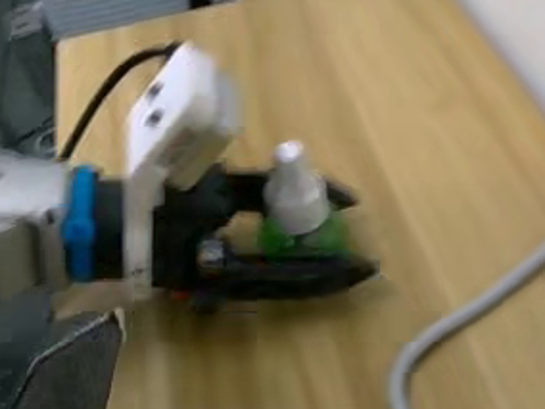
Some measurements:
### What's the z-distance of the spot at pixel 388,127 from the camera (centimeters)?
47.2 centimeters.

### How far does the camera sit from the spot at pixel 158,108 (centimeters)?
32.9 centimeters.

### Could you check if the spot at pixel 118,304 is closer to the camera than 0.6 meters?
Yep.

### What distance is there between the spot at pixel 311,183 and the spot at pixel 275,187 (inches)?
0.7 inches.

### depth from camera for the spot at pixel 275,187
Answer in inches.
14.4 inches.

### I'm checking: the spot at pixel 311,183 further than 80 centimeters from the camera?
Nope.

